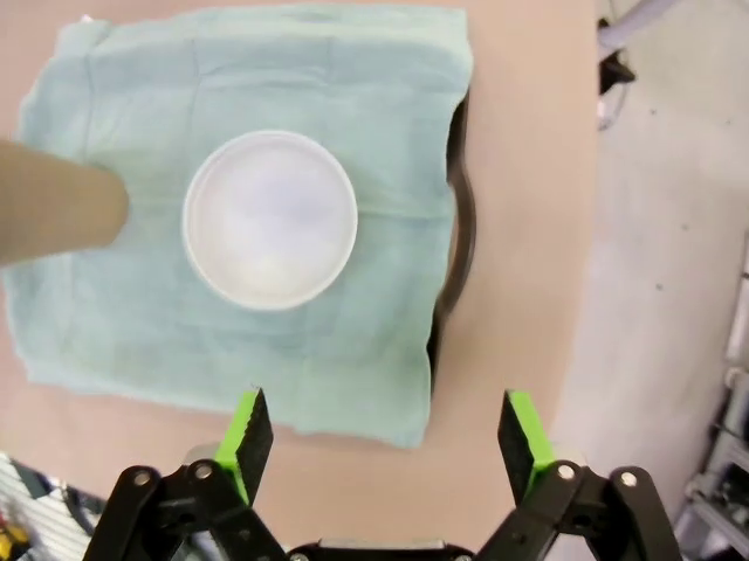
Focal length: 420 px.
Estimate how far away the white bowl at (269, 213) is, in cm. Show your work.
True span ~ 11.5 cm
Edge pixels: (270, 131), (270, 309)
Span in pixels = 309 - 131 = 178 px
Depth = focal length * true span / span in pixels = 420 * 11.5 / 178 = 27.1 cm
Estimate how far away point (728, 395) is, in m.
1.301
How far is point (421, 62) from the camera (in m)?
0.275
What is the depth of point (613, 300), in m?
1.253
